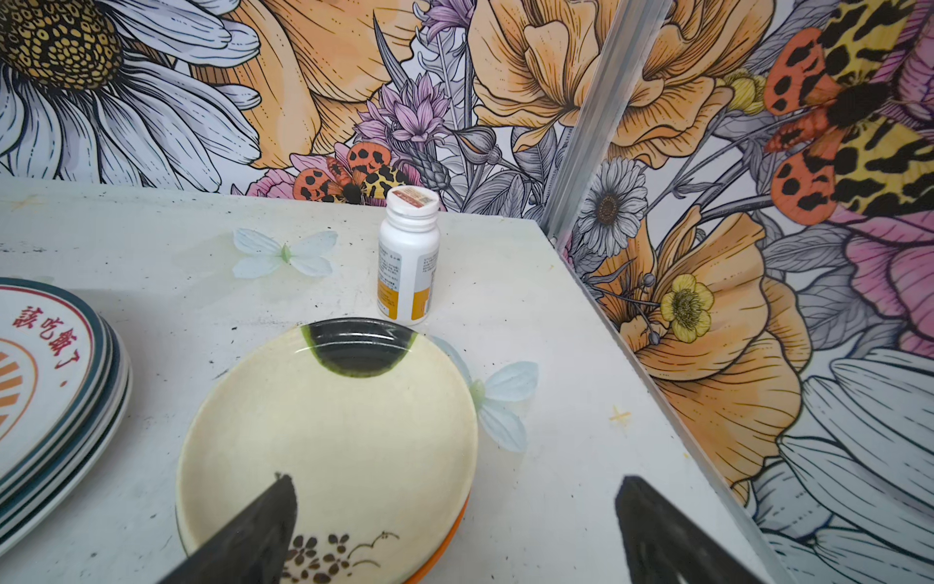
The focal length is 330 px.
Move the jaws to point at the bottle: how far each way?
3.3 centimetres left, 2.2 centimetres up

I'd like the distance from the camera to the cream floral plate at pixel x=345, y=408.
20.5 centimetres

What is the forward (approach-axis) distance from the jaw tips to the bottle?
18.2 centimetres

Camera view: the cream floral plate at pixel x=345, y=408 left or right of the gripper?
Left

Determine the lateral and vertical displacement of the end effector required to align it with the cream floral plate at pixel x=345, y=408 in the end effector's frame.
6.8 centimetres left, 5.6 centimetres down

